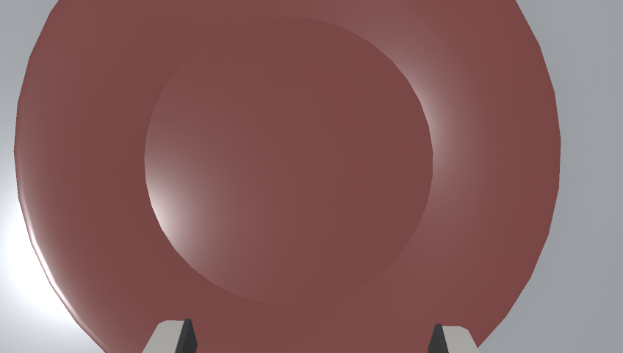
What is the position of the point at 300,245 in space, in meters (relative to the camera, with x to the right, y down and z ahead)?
(-0.005, 0.031, 0.193)

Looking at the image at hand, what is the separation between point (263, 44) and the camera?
184 millimetres

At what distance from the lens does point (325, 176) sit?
0.623 ft

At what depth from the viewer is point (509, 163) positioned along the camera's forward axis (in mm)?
179

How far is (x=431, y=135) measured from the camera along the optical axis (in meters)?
0.187

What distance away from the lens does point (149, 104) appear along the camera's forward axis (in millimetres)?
186

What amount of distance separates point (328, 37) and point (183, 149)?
80 mm

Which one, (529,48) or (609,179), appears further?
(609,179)

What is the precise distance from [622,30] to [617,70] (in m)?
0.017

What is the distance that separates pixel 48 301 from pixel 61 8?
0.132m

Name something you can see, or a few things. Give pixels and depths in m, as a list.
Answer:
- plate [287, 169]: 0.190 m

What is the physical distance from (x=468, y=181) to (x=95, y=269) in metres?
0.166

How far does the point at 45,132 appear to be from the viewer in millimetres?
176

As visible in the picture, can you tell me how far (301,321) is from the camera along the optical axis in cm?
19.5

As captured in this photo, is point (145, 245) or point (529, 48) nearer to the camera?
point (529, 48)

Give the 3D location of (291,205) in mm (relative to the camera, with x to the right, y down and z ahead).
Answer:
(-9, 13, 191)

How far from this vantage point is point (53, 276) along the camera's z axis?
18.1 centimetres

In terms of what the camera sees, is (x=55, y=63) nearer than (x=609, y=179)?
Yes
